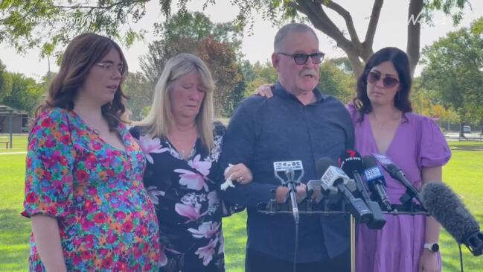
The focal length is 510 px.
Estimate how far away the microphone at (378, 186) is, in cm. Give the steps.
Edges: (366, 155), (387, 211)
Real size parallel to the image plane ≈ 31.0 cm
Size in the image = √((387 − 366)² + (211 − 155)²) = 60 px
Distance = focal length × real size / size in the image = 510 × 31.0 / 60 = 263.5 cm
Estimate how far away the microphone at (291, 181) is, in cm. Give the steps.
Edges: (288, 160), (295, 223)
Real size parallel to the image plane ≈ 31.7 cm
Size in the image = √((295 − 288)² + (223 − 160)²) = 63 px
Distance = focal length × real size / size in the image = 510 × 31.7 / 63 = 256.6 cm
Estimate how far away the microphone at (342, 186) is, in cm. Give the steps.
Edges: (315, 163), (371, 218)
Real size parallel to the image plane ≈ 37.9 cm
Size in the image = √((371 − 315)² + (218 − 163)²) = 78 px
Distance = focal length × real size / size in the image = 510 × 37.9 / 78 = 247.8 cm
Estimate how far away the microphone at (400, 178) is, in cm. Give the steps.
Edges: (372, 154), (421, 202)
Real size parallel to the image plane ≈ 37.0 cm
Size in the image = √((421 − 372)² + (202 − 154)²) = 69 px
Distance = focal length × real size / size in the image = 510 × 37.0 / 69 = 273.5 cm
